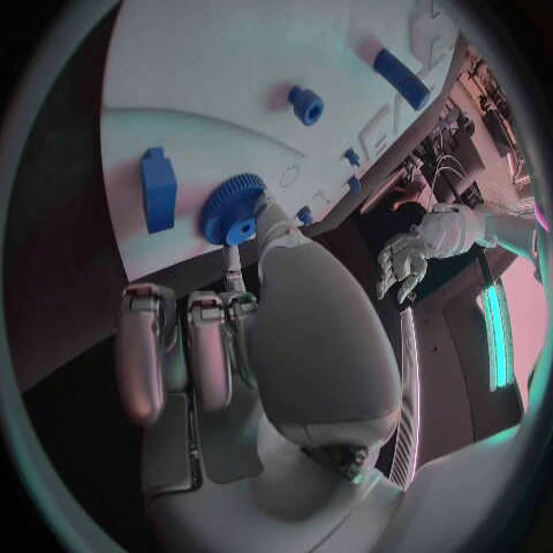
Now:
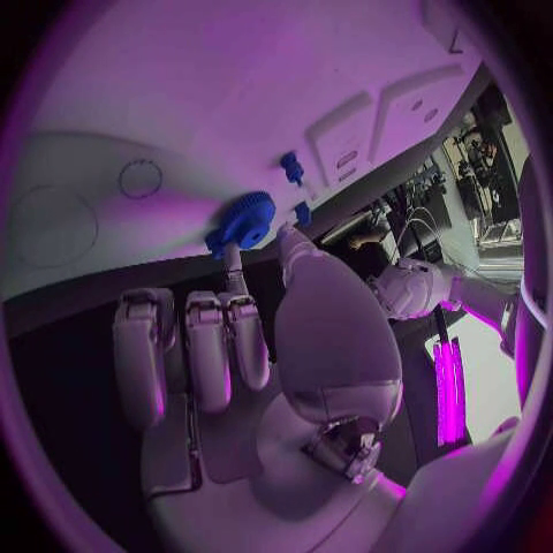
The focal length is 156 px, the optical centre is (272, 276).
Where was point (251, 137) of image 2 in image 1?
[335, 147]
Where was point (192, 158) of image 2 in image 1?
[311, 162]
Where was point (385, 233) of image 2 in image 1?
[421, 189]
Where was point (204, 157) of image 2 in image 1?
[315, 161]
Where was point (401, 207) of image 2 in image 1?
[431, 159]
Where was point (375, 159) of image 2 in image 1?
[398, 132]
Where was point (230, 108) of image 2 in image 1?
[331, 137]
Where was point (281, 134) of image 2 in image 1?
[347, 141]
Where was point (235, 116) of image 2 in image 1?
[332, 140]
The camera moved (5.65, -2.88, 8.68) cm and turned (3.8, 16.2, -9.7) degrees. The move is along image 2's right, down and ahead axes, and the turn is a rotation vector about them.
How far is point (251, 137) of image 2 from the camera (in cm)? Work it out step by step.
Match in image 1: (335, 147)
Lens distortion: too large to triangulate
Depth ≈ 7.7 cm
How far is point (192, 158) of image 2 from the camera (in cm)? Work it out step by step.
Match in image 1: (311, 162)
Lens distortion: too large to triangulate
Depth ≈ 6.9 cm
